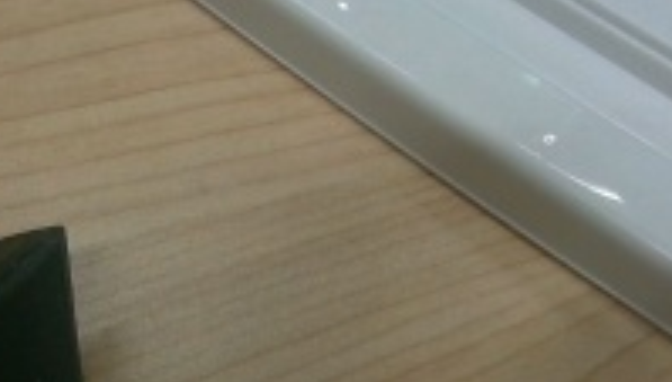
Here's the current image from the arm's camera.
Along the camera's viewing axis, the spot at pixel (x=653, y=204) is 4.5 inches out.
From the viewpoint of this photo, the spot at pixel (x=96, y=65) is 4.9 inches away.
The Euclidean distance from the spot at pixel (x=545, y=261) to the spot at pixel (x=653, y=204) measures 0.8 inches.
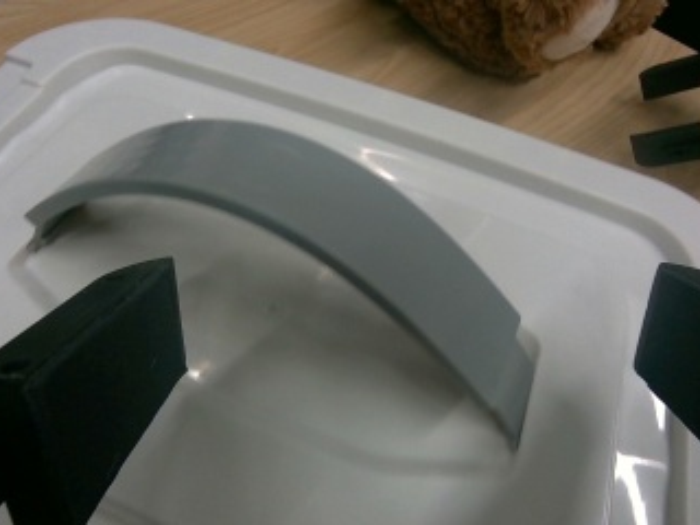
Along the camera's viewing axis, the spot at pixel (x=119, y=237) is 5.0 inches out.
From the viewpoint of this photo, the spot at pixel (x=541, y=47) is 10.7 inches away.
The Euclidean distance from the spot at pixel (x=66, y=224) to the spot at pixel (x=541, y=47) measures 10.2 inches.
